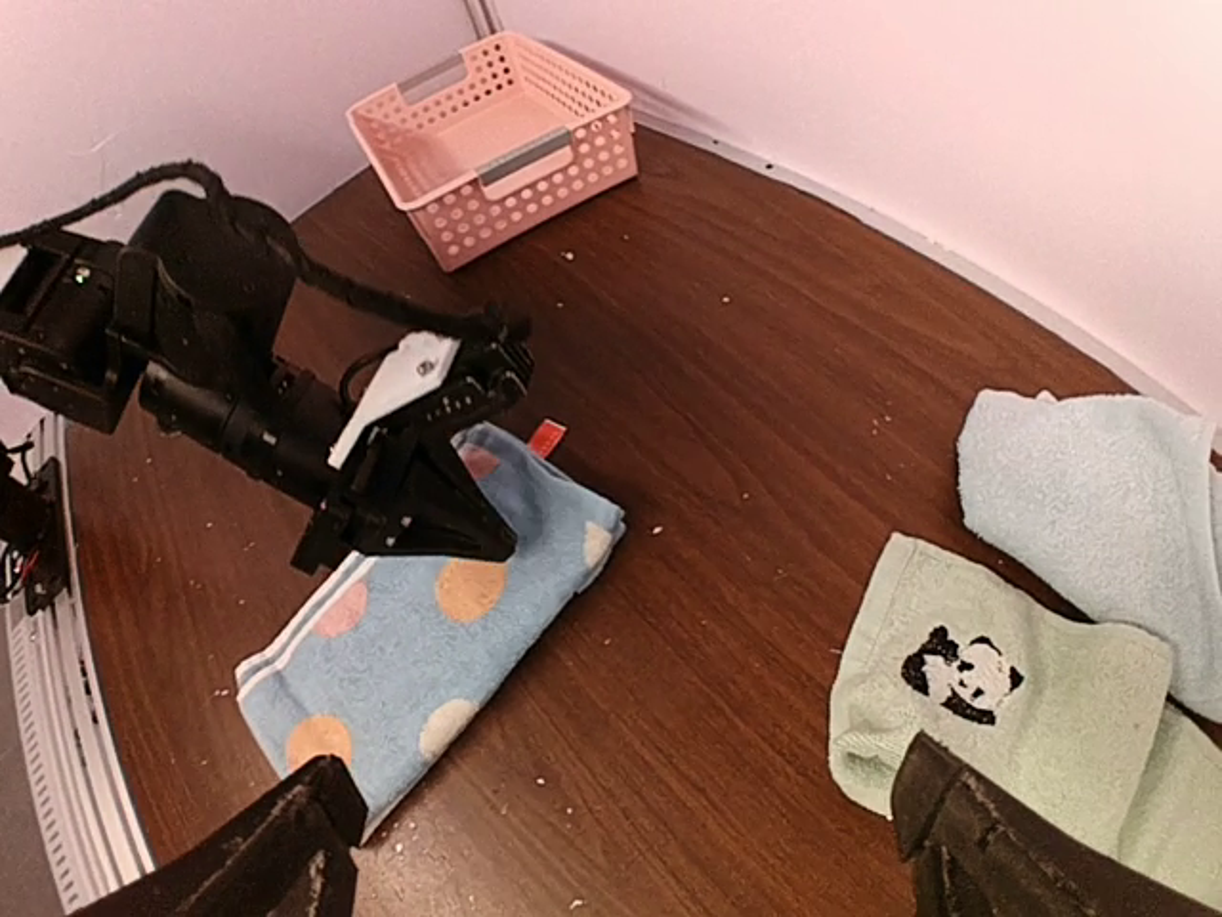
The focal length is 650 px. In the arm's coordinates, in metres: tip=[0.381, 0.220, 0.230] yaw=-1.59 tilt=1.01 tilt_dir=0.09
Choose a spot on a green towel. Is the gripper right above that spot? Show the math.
Green towel: at (1041, 698)
Spot straight below the gripper: (717, 822)
Offset right in the picture ≈ 0.161 m
Offset up in the picture ≈ 0.034 m
Picture right, in the arm's axes = (cos(yaw), sin(yaw)) = (cos(-1.59), sin(-1.59)) = (-0.019, -1.000)
Picture up, in the arm's axes = (-sin(yaw), cos(yaw)) = (1.000, -0.019)
Move = offset right * picture right + offset up * picture up = 0.161 * (-0.019, -1.000) + 0.034 * (1.000, -0.019) = (0.031, -0.162) m
Goal = tip + move = (0.381, 0.220) + (0.031, -0.162) = (0.412, 0.058) m
Distance to move = sqrt(0.031^2 + (-0.162)^2) = 0.165 m
Lined up (within 0.02 m)? 0.165 >= 0.02, so no
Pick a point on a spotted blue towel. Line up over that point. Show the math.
Spotted blue towel: at (405, 644)
Spot straight below the gripper: (717, 822)
Offset right in the picture ≈ -0.168 m
Offset up in the picture ≈ 0.098 m
Picture right, in the arm's axes = (cos(yaw), sin(yaw)) = (cos(-1.59), sin(-1.59)) = (-0.019, -1.000)
Picture up, in the arm's axes = (-sin(yaw), cos(yaw)) = (1.000, -0.019)
Move = offset right * picture right + offset up * picture up = -0.168 * (-0.019, -1.000) + 0.098 * (1.000, -0.019) = (0.101, 0.166) m
Goal = tip + move = (0.381, 0.220) + (0.101, 0.166) = (0.482, 0.386) m
Distance to move = sqrt(0.101^2 + 0.166^2) = 0.194 m
Lined up already (within 0.02 m)? 0.194 >= 0.02, so no
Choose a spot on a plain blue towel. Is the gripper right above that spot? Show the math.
Plain blue towel: at (1093, 488)
Spot straight below the gripper: (717, 822)
Offset right in the picture ≈ 0.209 m
Offset up in the picture ≈ 0.126 m
Picture right, in the arm's axes = (cos(yaw), sin(yaw)) = (cos(-1.59), sin(-1.59)) = (-0.019, -1.000)
Picture up, in the arm's axes = (-sin(yaw), cos(yaw)) = (1.000, -0.019)
Move = offset right * picture right + offset up * picture up = 0.209 * (-0.019, -1.000) + 0.126 * (1.000, -0.019) = (0.122, -0.211) m
Goal = tip + move = (0.381, 0.220) + (0.122, -0.211) = (0.503, 0.009) m
Distance to move = sqrt(0.122^2 + (-0.211)^2) = 0.244 m
Lined up (within 0.02 m)? 0.244 >= 0.02, so no
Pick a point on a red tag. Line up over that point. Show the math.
Red tag: at (548, 434)
Spot straight below the gripper: (717, 822)
Offset right in the picture ≈ -0.091 m
Offset up in the picture ≈ 0.235 m
Picture right, in the arm's axes = (cos(yaw), sin(yaw)) = (cos(-1.59), sin(-1.59)) = (-0.019, -1.000)
Picture up, in the arm's axes = (-sin(yaw), cos(yaw)) = (1.000, -0.019)
Move = offset right * picture right + offset up * picture up = -0.091 * (-0.019, -1.000) + 0.235 * (1.000, -0.019) = (0.237, 0.087) m
Goal = tip + move = (0.381, 0.220) + (0.237, 0.087) = (0.618, 0.307) m
Distance to move = sqrt(0.237^2 + 0.087^2) = 0.252 m
Lined up already (within 0.02 m)? 0.252 >= 0.02, so no
